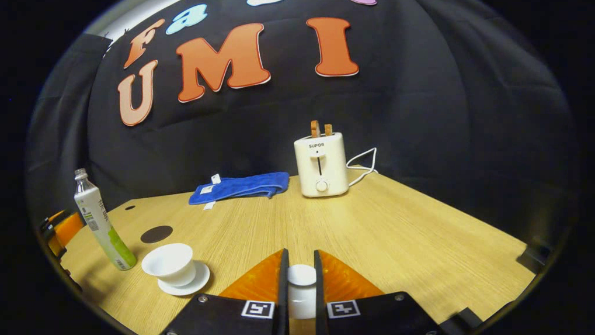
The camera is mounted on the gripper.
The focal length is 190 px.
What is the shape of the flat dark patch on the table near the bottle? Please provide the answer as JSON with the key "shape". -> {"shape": "round"}
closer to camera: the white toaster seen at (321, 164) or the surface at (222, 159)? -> The white toaster seen at (321, 164)
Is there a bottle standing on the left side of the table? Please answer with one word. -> Yes
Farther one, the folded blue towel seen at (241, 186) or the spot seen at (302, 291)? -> The folded blue towel
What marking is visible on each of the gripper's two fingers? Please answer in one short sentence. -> Each finger bears a square black-and-white fiducial marker.
